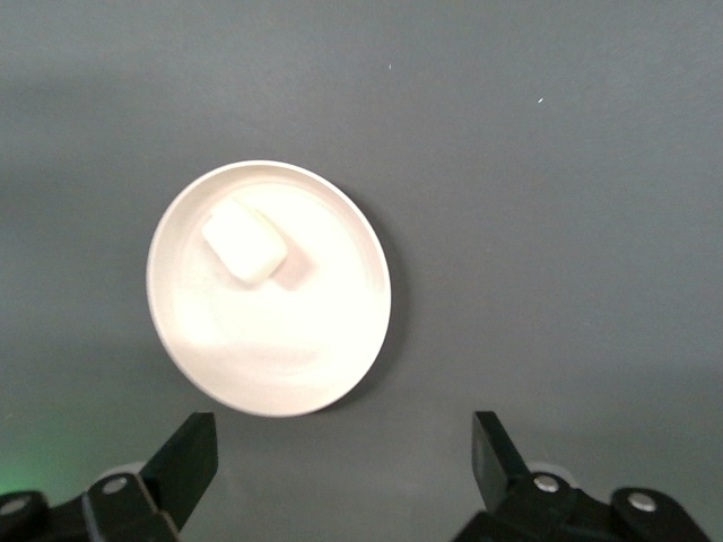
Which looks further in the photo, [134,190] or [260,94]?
[134,190]

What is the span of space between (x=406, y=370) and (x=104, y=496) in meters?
0.262

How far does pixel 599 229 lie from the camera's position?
305 mm

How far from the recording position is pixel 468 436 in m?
0.344

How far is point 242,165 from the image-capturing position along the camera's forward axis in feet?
1.044

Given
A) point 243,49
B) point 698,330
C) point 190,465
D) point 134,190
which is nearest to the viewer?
point 190,465

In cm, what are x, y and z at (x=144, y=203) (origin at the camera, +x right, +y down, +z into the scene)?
(-18.6, -5.8, 36.6)

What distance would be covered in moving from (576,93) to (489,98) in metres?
0.058

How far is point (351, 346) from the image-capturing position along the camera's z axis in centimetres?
33.3

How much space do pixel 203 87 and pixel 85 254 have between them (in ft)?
0.599

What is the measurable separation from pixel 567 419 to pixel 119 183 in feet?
1.341

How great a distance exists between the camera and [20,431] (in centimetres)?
42.7

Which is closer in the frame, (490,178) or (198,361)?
(490,178)

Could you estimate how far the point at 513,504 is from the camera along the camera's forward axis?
9.9 centimetres

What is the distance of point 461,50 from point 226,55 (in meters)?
0.178

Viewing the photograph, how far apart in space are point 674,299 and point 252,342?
315 millimetres

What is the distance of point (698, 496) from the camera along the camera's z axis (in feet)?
1.043

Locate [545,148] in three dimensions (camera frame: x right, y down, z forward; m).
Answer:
(0.126, -0.087, 0.304)

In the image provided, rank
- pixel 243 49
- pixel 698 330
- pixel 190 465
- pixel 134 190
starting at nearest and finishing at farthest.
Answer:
pixel 190 465
pixel 698 330
pixel 243 49
pixel 134 190

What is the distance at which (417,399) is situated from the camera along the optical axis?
347 millimetres

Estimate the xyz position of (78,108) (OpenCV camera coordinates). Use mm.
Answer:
(-241, -138, 365)

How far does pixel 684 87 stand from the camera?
0.931 feet

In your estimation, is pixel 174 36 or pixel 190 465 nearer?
pixel 190 465
